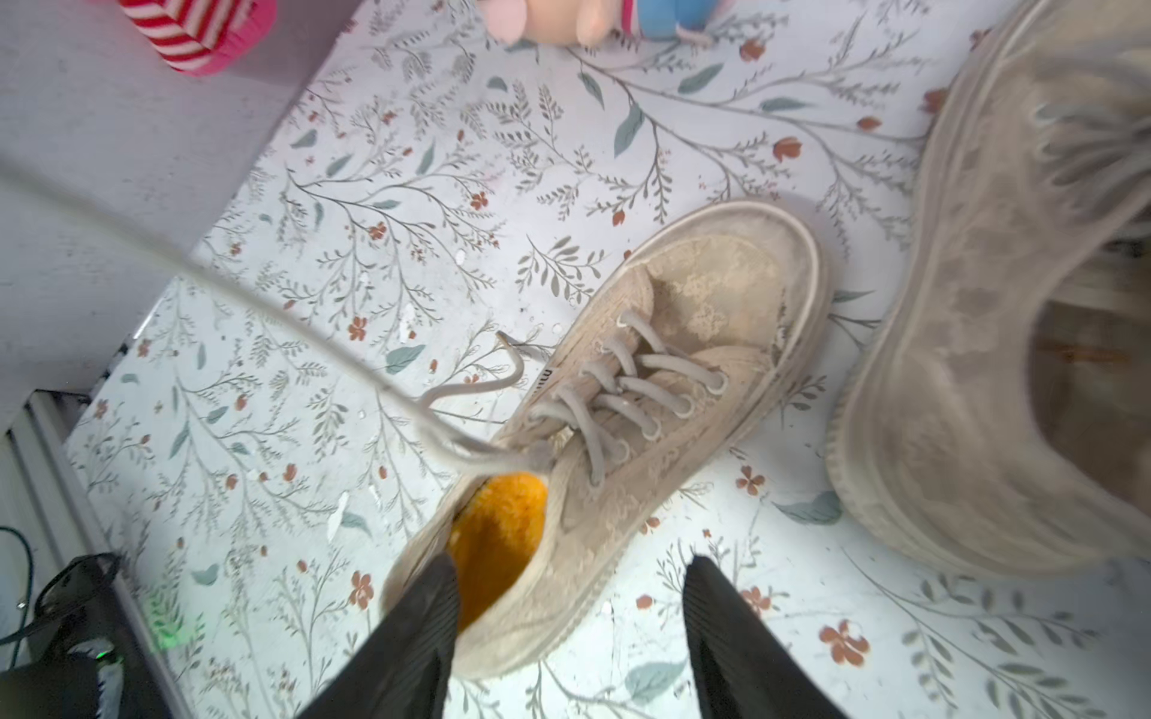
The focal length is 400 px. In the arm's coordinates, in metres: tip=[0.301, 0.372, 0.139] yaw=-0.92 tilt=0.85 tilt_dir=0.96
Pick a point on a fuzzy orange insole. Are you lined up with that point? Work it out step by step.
Fuzzy orange insole: pixel (497, 522)
Where the gripper would land if it went straight down: (650, 539)
Gap right in the picture ~ -0.064 m
Gap up in the picture ~ 0.007 m
Picture right, in the arm's axes = (cos(yaw), sin(yaw)) = (cos(-0.92), sin(-0.92)) = (0.606, -0.796)
Picture up, in the arm's axes = (-sin(yaw), cos(yaw)) = (0.796, 0.606)
Move = gap right * picture right + gap up * picture up = -0.064 * (0.606, -0.796) + 0.007 * (0.796, 0.606) = (-0.033, 0.055) m
Goal = tip + move = (0.301, 0.372) + (-0.033, 0.055) = (0.268, 0.427) m
Distance to move = sqrt((-0.033)**2 + 0.055**2) = 0.064 m
Lined up (within 0.02 m)? 0.064 >= 0.02, so no
